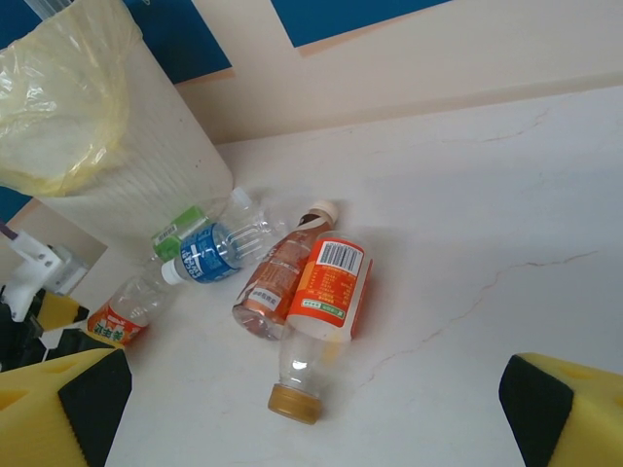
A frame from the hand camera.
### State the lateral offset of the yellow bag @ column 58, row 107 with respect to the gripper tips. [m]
Left 0.256 m

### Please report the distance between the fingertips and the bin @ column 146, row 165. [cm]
44.2 cm

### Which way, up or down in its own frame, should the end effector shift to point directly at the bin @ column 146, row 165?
Down

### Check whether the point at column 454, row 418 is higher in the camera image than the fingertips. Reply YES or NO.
NO

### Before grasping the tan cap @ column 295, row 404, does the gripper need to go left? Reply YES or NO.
YES

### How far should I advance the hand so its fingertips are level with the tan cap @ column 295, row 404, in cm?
12.6 cm

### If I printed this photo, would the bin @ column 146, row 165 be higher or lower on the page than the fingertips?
Higher

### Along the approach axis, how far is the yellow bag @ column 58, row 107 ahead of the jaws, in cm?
32.4 cm

